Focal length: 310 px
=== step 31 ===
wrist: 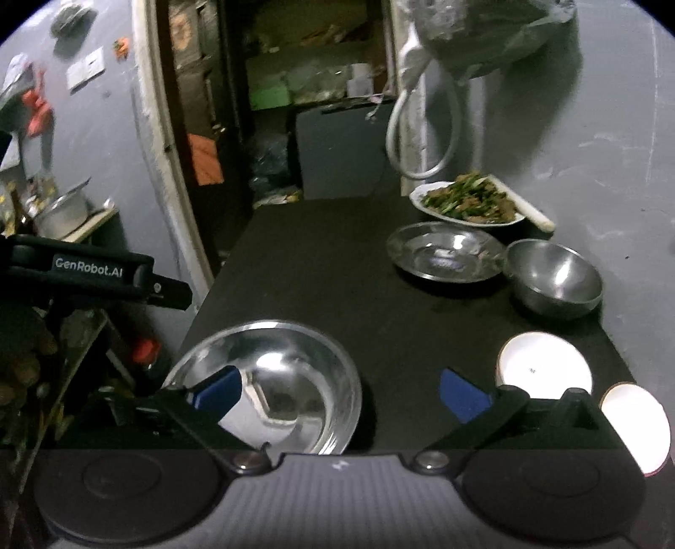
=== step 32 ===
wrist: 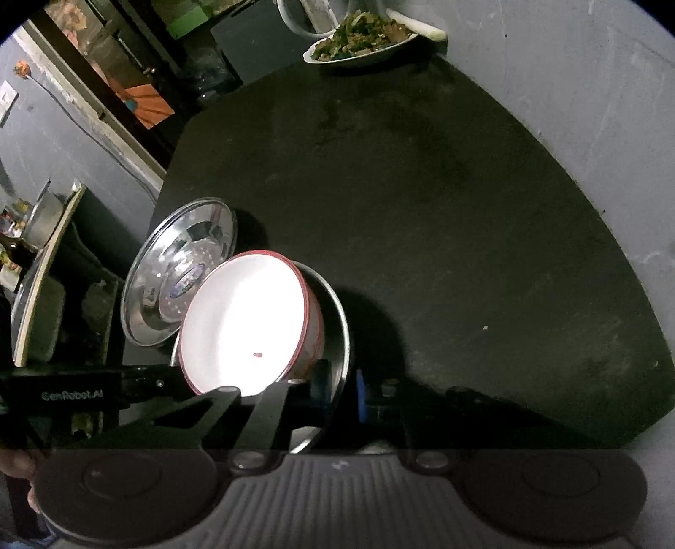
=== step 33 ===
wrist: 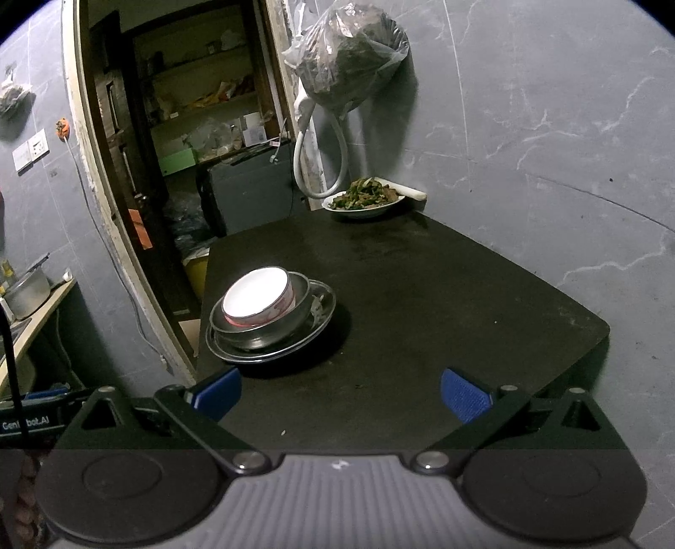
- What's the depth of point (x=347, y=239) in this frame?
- About 61.4 cm.
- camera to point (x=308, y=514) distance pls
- About 4.0 cm.
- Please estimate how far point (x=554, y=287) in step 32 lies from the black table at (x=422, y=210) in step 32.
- The distance is about 11.6 cm.
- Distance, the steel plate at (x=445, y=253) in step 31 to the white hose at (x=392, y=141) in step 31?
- That's roughly 36.3 cm.
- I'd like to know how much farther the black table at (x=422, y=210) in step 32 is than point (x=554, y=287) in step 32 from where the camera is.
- The black table at (x=422, y=210) in step 32 is 6.2 cm farther back.
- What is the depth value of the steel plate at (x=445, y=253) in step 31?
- Roughly 41.1 cm from the viewpoint.
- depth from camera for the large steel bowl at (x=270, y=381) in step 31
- It's about 25.5 cm away.
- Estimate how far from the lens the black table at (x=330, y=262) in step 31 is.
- It's 41.8 cm away.
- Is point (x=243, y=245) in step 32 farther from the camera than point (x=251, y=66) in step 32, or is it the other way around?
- point (x=251, y=66) in step 32
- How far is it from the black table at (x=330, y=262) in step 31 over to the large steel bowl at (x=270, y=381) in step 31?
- The distance is about 20.5 cm.
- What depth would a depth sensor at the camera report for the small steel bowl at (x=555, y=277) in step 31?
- Roughly 30.9 cm from the viewpoint.
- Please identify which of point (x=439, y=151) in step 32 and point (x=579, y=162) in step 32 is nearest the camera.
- point (x=579, y=162) in step 32
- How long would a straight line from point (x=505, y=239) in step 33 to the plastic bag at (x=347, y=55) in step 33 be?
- Somewhere around 44.0 cm.
